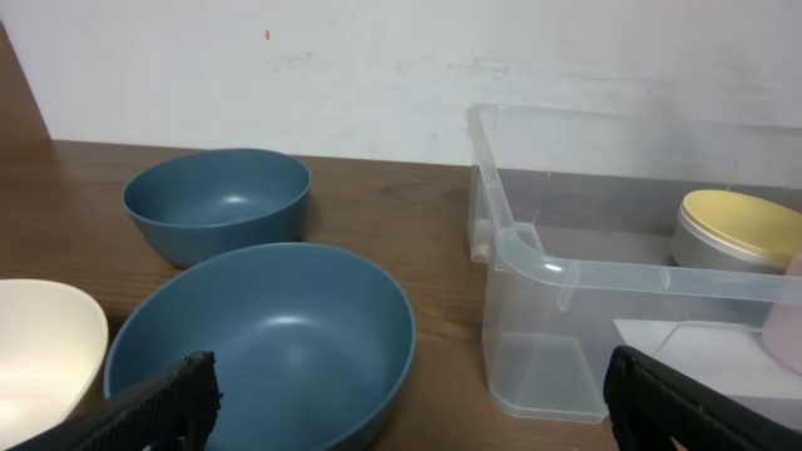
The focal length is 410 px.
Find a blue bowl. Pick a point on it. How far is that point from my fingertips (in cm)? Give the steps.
Where the fingertips would meet: at (400, 370), depth ~ 9.5 cm
Blue bowl: at (216, 202), depth ~ 46.1 cm
Ahead = object depth - fingertip depth = 46.1 - 9.5 = 36.6 cm
Right of the fingertips ~ -21.3 cm
Down from the fingertips ~ -6.1 cm
Distance = sqrt(ahead**2 + right**2 + down**2) = sqrt(36.6**2 + (-21.3)**2 + (-6.1)**2) = 42.8 cm
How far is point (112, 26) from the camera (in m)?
0.525
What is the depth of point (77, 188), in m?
0.494
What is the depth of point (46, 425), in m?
0.242
